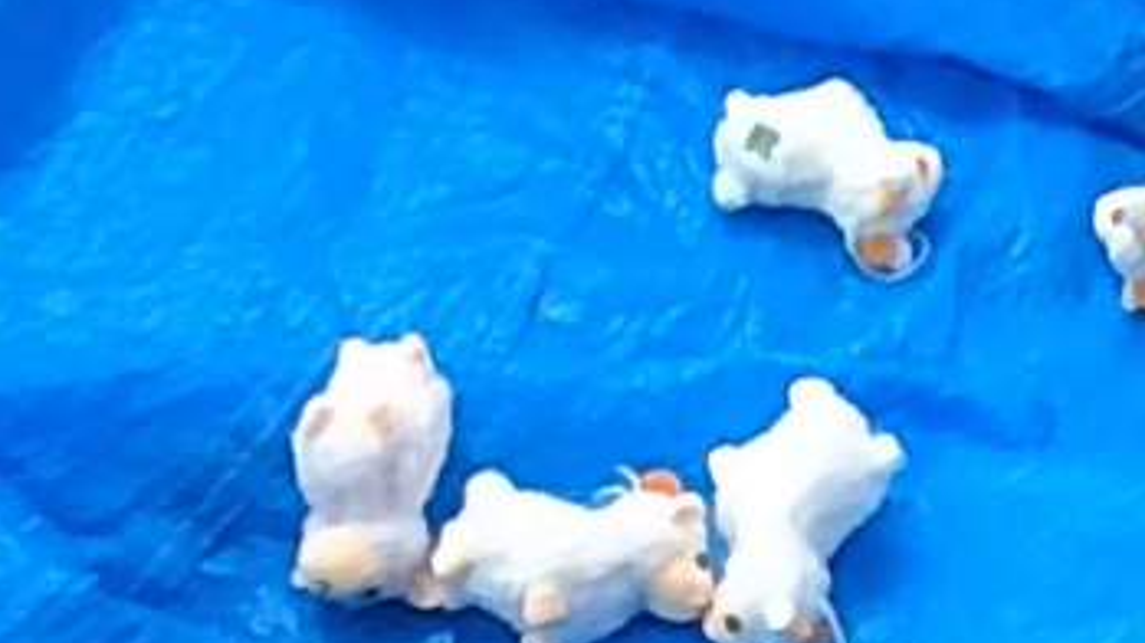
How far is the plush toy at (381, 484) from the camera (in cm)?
91.4
